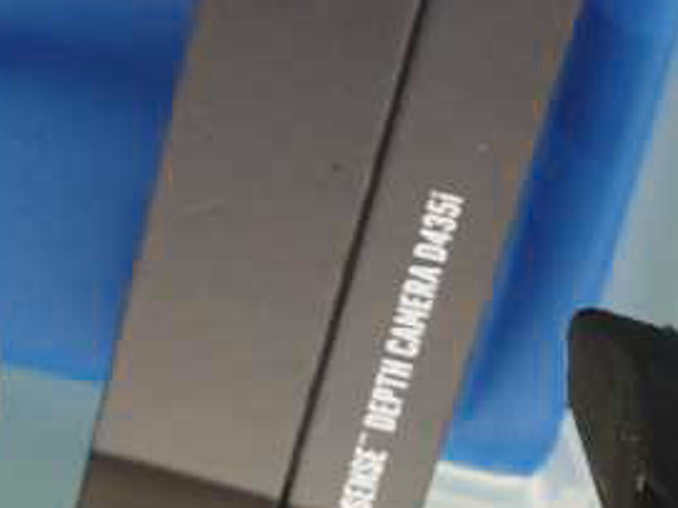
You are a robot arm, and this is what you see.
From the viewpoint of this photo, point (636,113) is 32.5 cm away.
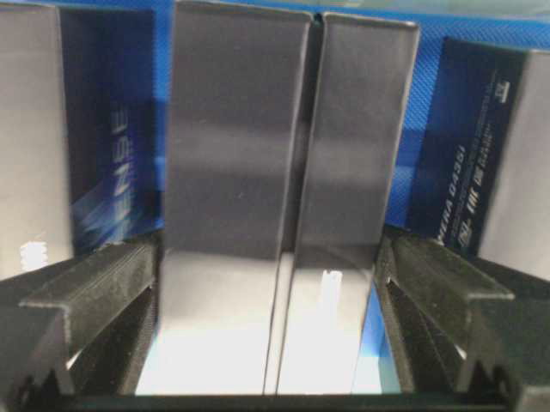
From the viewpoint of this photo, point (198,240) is 14.1 cm away.
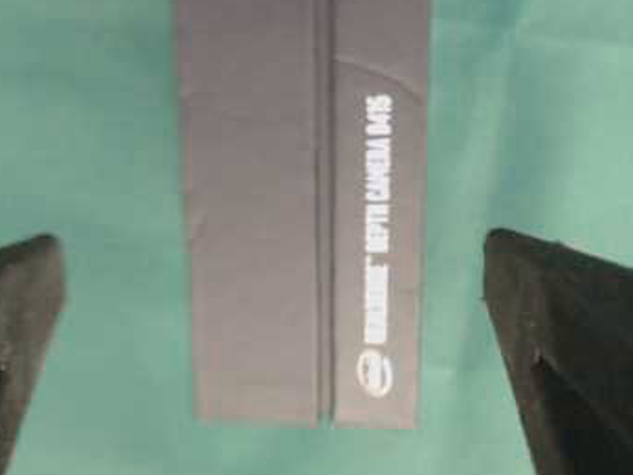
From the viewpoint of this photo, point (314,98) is 25.5 cm away.
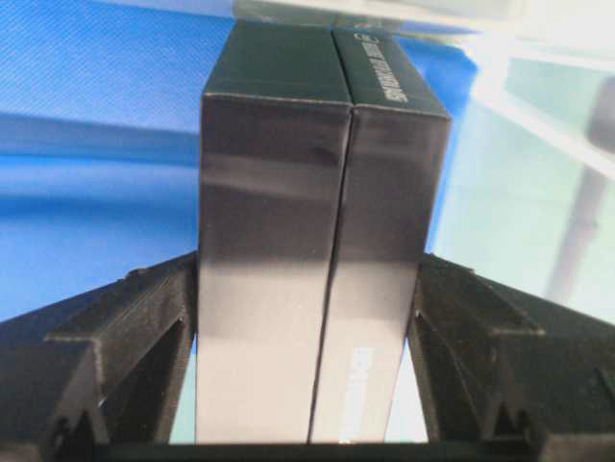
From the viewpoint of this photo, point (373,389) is 15.7 cm away.
